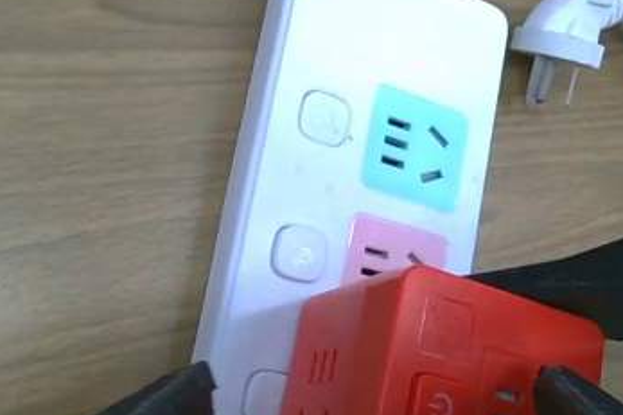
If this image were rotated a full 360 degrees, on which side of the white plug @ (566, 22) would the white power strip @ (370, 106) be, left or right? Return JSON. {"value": "left"}
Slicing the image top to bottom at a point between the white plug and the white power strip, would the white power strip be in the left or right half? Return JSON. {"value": "left"}
